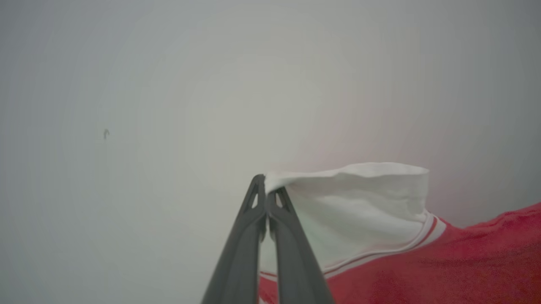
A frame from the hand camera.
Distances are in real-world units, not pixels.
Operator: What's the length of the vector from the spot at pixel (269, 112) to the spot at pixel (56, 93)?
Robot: approx. 22.8 centimetres
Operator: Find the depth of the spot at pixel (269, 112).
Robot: approx. 24.8 centimetres
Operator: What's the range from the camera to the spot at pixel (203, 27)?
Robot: approx. 21.8 centimetres
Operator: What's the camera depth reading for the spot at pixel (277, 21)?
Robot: approx. 22.5 centimetres
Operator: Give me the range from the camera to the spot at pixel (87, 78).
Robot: approx. 20.9 centimetres
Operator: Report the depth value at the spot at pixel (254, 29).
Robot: approx. 22.4 centimetres
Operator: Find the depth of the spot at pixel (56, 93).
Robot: approx. 20.8 centimetres
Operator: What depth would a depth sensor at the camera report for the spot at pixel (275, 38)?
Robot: approx. 22.9 centimetres
